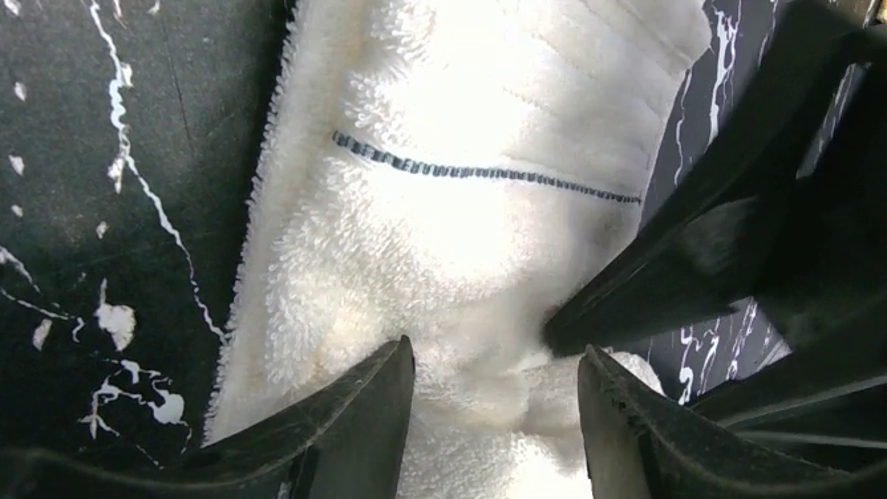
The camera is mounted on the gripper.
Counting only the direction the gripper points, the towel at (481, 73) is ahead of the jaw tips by 4 centimeters.
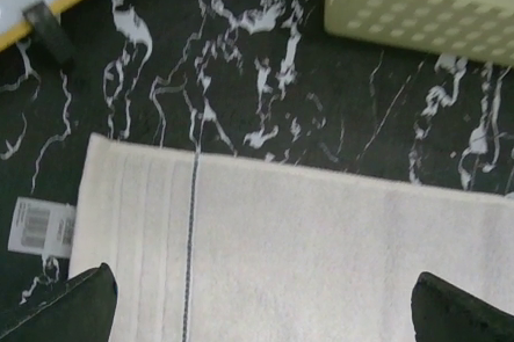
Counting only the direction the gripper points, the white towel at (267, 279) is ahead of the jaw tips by 9 centimeters.
